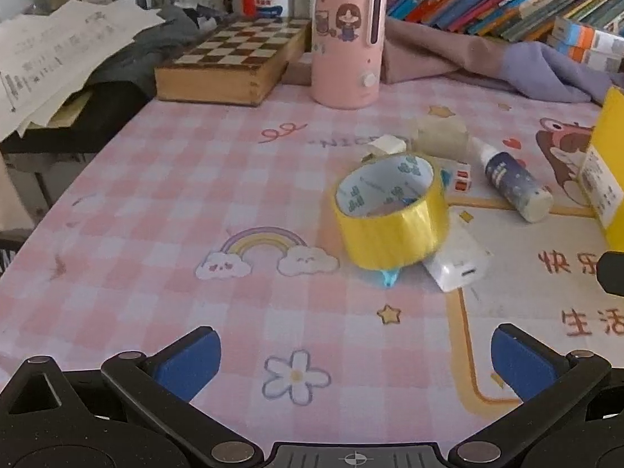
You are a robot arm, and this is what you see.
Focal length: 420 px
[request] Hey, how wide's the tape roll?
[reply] 75 mm
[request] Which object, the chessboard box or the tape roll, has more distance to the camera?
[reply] The chessboard box
